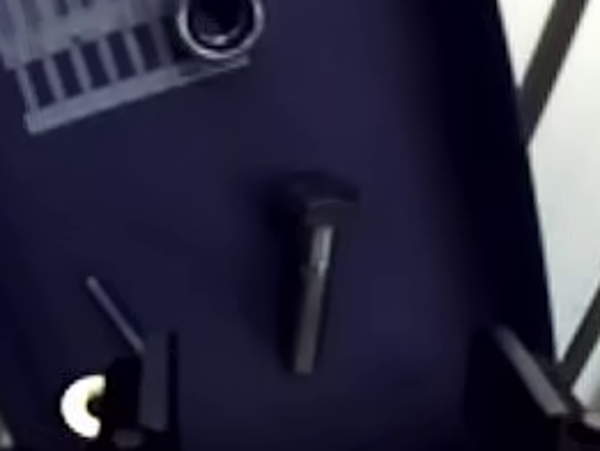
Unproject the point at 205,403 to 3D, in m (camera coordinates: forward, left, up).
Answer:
(0.214, 0.023, -0.044)

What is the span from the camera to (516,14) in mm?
208

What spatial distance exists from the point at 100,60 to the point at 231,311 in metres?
0.067

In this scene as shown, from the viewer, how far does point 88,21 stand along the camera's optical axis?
181mm

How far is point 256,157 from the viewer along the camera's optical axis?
19.9 centimetres

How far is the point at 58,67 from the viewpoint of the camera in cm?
18.2

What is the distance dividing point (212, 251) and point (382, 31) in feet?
0.210

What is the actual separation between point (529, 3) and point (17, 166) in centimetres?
12.8

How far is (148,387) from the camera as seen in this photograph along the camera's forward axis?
0.149 meters

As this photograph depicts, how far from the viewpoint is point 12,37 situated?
7.00 inches

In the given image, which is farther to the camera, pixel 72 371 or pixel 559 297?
pixel 559 297

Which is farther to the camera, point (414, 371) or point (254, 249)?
point (414, 371)

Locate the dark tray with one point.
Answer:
[401,180]

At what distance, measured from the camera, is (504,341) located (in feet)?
0.556

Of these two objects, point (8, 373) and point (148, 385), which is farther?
point (8, 373)

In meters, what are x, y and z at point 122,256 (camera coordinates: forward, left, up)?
(0.199, 0.040, -0.007)

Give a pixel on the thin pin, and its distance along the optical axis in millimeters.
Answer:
[111, 314], 200 millimeters

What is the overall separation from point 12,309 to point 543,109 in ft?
0.457

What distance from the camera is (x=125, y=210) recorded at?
19.6 centimetres
